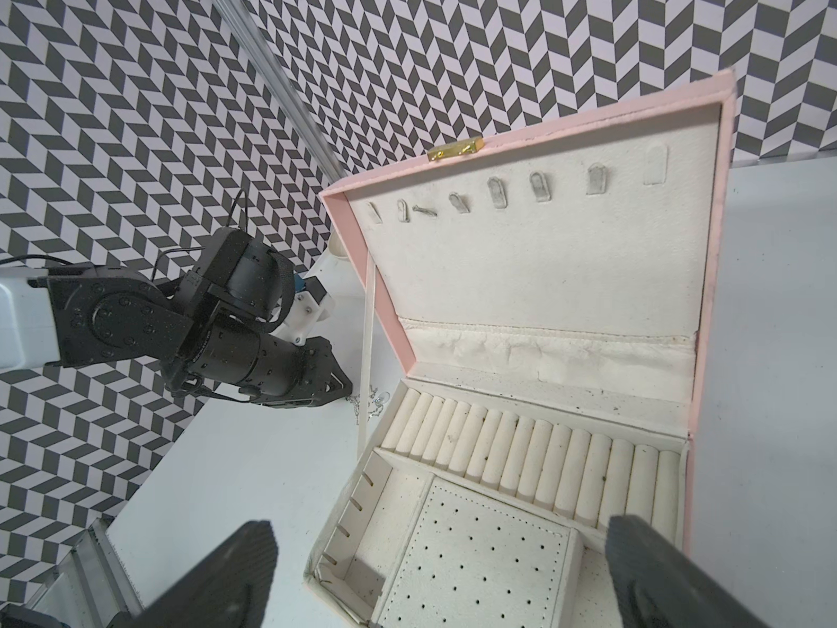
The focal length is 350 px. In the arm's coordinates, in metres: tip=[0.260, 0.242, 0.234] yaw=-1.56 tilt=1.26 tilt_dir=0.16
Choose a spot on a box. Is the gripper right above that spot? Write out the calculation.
Box: pixel (542, 244)
Going straight down, the gripper lands at: (537, 613)
Offset right in the image ≈ 0.059 m
Offset up in the image ≈ 0.151 m
Image right, in the arm's axes = (cos(yaw), sin(yaw)) = (cos(-1.56), sin(-1.56)) = (0.011, -1.000)
Image up, in the arm's axes = (-sin(yaw), cos(yaw)) = (1.000, 0.011)
Move = offset right × image right + offset up × image up = 0.059 × (0.011, -1.000) + 0.151 × (1.000, 0.011) = (0.152, -0.057) m
Target = tip + move = (0.260, 0.242) + (0.152, -0.057) = (0.412, 0.185) m
Distance to move = √(0.152² + (-0.057)²) = 0.162 m
Lined up (within 0.02 m)? 0.162 ≥ 0.02, so no
